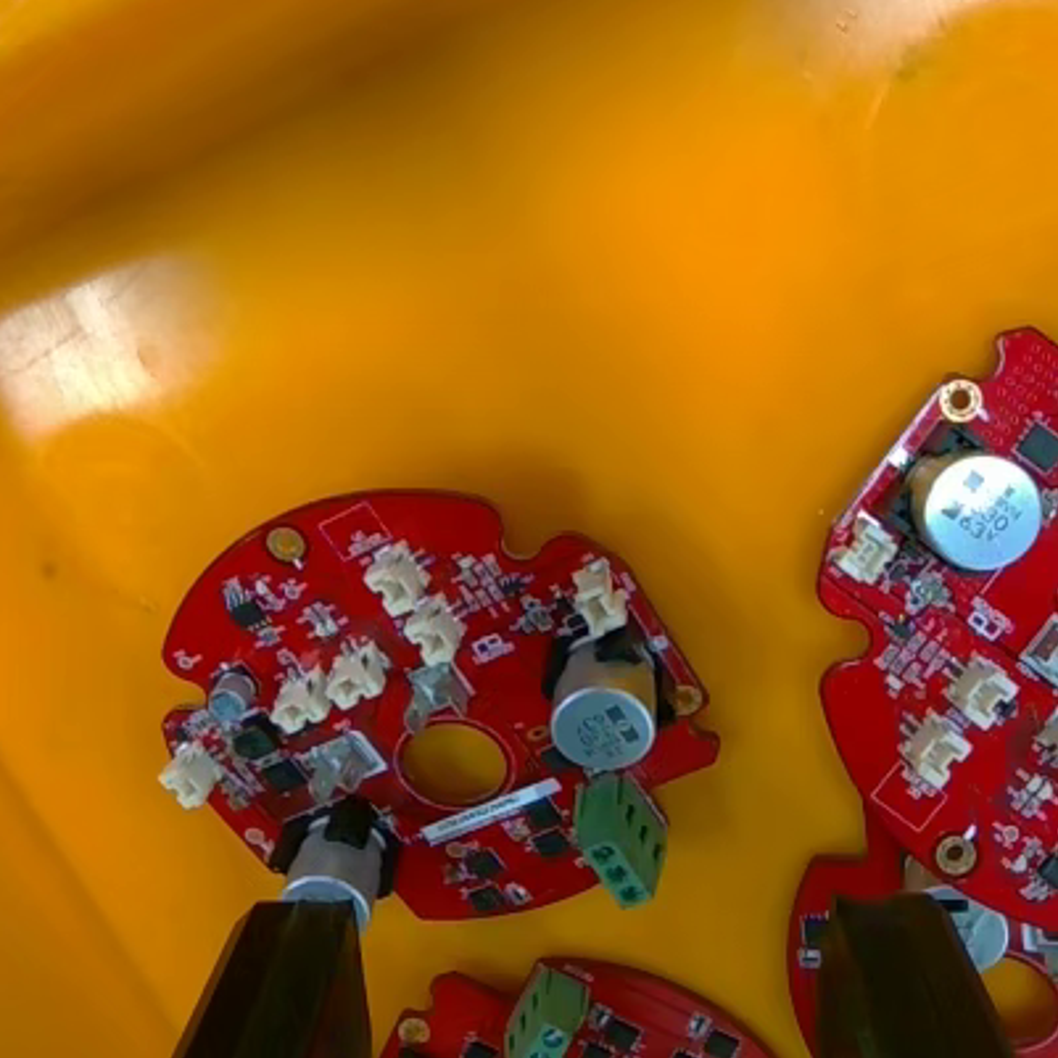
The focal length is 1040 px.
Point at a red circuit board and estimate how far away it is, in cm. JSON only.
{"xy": [1022, 827], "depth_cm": 15.5}
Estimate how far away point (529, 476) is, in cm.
17.2
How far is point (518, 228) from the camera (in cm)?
16.1
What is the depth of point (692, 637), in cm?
17.6
